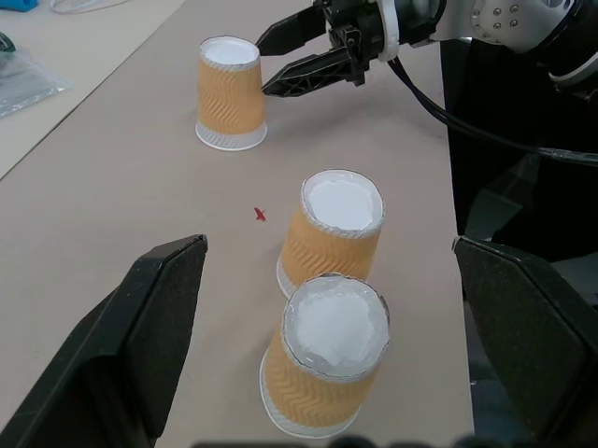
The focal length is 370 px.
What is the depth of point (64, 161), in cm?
32.1
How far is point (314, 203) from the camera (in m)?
0.214
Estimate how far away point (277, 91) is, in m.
0.329
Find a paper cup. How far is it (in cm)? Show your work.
Position in the image: (231, 119)
Opposite edges: (231, 37), (231, 150)
Size in the image = 150 − 37 = 113 px
Actual size ≈ 9.8 cm
Depth = focal length × actual size ÷ size in the image = 370 × 9.8 ÷ 113 = 32.1 cm
